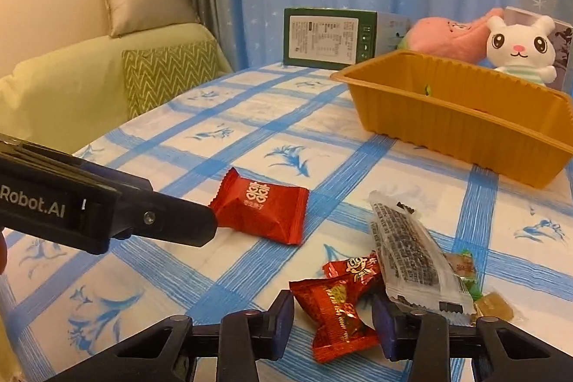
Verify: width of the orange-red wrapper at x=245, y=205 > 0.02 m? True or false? true
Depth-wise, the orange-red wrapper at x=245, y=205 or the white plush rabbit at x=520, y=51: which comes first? the orange-red wrapper
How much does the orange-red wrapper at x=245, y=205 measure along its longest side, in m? 0.063 m
